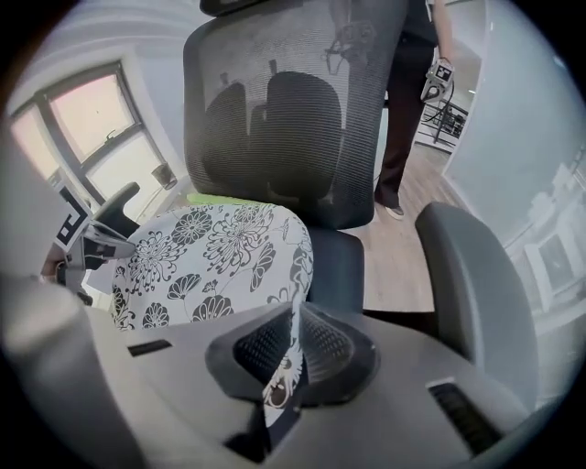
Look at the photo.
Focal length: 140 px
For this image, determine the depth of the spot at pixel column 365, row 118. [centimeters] It's roughly 15.4 centimeters from the lens.
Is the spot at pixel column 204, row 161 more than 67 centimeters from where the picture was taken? No
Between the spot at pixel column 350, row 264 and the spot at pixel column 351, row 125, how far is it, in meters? About 0.229 meters, straight-line.
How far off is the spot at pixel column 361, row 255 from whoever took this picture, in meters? The depth is 0.251 meters.
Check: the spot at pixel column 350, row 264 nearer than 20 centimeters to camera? No
